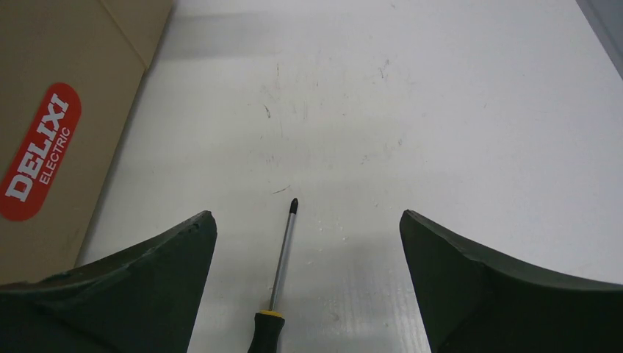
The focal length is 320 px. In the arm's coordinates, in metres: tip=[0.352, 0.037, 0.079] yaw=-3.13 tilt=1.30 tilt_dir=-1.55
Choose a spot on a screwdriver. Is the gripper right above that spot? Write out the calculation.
Screwdriver: at (281, 257)
Spot straight below the gripper: (314, 247)
Error right in the picture ≈ -0.021 m
Error up in the picture ≈ -0.007 m
Picture right, in the arm's axes = (cos(yaw), sin(yaw)) = (cos(-3.13), sin(-3.13)) = (-1.000, -0.012)
Picture up, in the arm's axes = (-sin(yaw), cos(yaw)) = (0.012, -1.000)
Move = error right * picture right + error up * picture up = -0.021 * (-1.000, -0.012) + (-0.007) * (0.012, -1.000) = (0.021, 0.007) m
New position = tip + move = (0.352, 0.037) + (0.021, 0.007) = (0.373, 0.044) m
Distance to move = sqrt(0.021^2 + 0.007^2) = 0.022 m
Lined up (within 0.02 m)? 0.022 >= 0.02, so no
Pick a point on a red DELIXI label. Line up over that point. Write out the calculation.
Red DELIXI label: at (40, 150)
Spot straight below the gripper: (314, 247)
Error right in the picture ≈ -0.140 m
Error up in the picture ≈ 0.037 m
Picture right, in the arm's axes = (cos(yaw), sin(yaw)) = (cos(-3.13), sin(-3.13)) = (-1.000, -0.012)
Picture up, in the arm's axes = (-sin(yaw), cos(yaw)) = (0.012, -1.000)
Move = error right * picture right + error up * picture up = -0.140 * (-1.000, -0.012) + 0.037 * (0.012, -1.000) = (0.140, -0.035) m
New position = tip + move = (0.352, 0.037) + (0.140, -0.035) = (0.492, 0.002) m
Distance to move = sqrt(0.140^2 + (-0.035)^2) = 0.144 m
Lined up before the move (within 0.02 m)? 0.144 >= 0.02, so no
